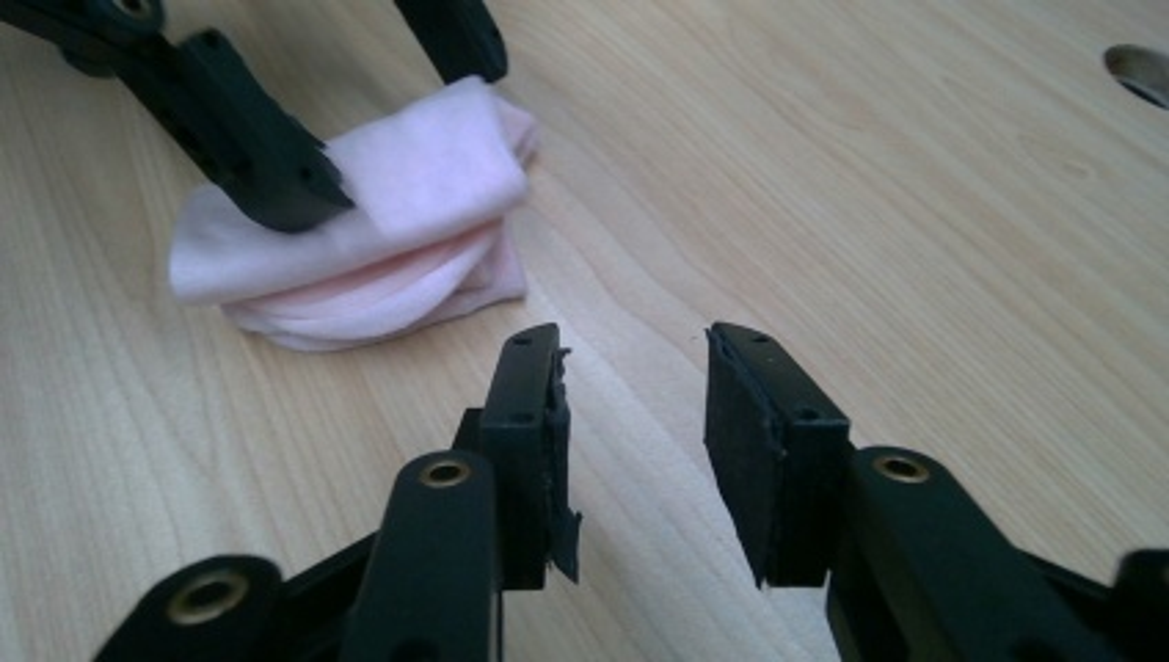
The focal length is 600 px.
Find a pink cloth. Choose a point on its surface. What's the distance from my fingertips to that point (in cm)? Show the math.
Where the fingertips would meet: at (630, 365), depth ≈ 11.2 cm
Pink cloth: at (403, 263), depth ≈ 15.4 cm
Forward = object depth − fingertip depth = 15.4 − 11.2 = 4.2 cm
Right of the fingertips ≈ -5.5 cm
Down from the fingertips ≈ -2.4 cm
Distance = √(forward² + right² + down²) = √(4.2² + (-5.5)² + (-2.4)²) = 7.3 cm
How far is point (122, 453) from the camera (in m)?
0.133
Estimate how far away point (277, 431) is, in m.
0.139
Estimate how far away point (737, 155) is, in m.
0.209
